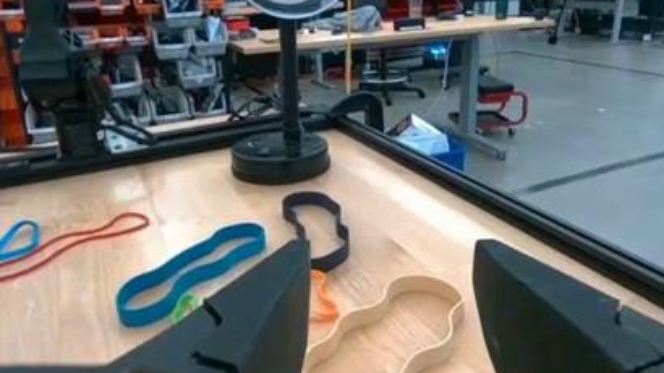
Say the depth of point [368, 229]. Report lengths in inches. Approx. 20.1 inches.
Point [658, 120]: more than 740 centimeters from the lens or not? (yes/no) No.
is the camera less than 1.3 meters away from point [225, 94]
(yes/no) No.
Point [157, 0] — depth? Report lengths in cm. Approx. 210.9 centimeters.
